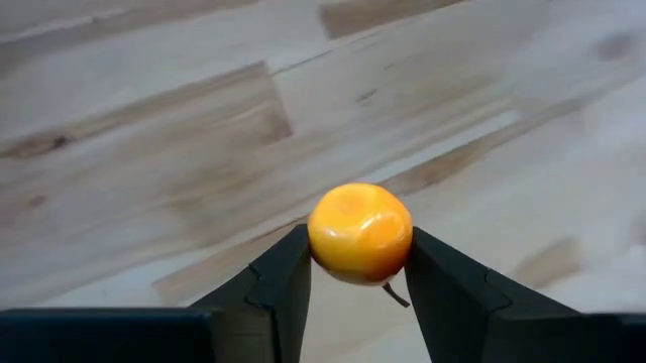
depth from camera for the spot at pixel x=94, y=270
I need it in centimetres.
16.1 centimeters

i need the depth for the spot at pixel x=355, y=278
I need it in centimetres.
9.2 centimeters

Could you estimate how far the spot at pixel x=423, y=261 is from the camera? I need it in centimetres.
8.2 centimeters

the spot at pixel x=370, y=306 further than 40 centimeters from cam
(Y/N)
N

